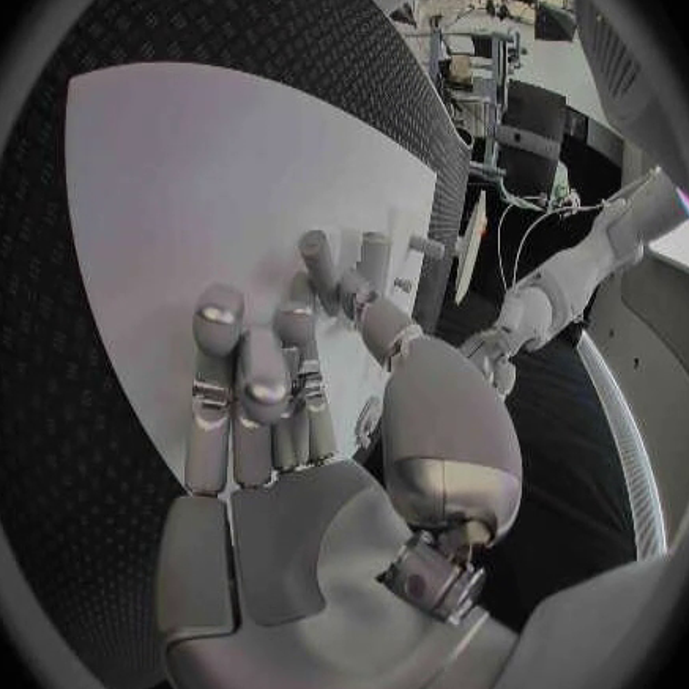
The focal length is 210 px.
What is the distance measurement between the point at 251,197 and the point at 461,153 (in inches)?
20.35

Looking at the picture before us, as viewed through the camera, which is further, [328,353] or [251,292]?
[328,353]

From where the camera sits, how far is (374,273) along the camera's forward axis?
0.147 m

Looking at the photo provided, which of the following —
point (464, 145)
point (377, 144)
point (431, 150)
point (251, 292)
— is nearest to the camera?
point (251, 292)

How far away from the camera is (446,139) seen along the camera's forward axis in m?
0.277

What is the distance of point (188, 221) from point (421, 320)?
1.584 ft

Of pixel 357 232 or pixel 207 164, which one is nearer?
pixel 207 164

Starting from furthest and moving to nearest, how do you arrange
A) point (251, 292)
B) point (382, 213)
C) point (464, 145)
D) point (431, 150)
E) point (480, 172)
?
point (480, 172) > point (464, 145) > point (431, 150) > point (382, 213) > point (251, 292)

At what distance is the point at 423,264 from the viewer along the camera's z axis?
0.351 meters

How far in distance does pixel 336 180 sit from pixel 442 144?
28.0cm

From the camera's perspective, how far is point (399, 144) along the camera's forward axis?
0.172 m

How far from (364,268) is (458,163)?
43.3cm

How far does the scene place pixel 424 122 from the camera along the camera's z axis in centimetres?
19.9

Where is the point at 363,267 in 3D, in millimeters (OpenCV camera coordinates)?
(14, -44, 145)

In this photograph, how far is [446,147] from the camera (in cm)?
28.8

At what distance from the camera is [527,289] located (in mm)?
299

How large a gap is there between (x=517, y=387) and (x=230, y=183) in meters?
2.051

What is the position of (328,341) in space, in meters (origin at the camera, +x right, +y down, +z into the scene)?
(-0.013, -0.002, 0.179)

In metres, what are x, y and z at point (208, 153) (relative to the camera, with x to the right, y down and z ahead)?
(-0.054, -0.062, 0.061)

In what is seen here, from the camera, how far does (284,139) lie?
0.085 m

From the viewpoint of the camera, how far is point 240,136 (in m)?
0.068

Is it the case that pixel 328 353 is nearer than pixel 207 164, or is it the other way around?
pixel 207 164

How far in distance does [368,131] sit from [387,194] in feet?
0.179
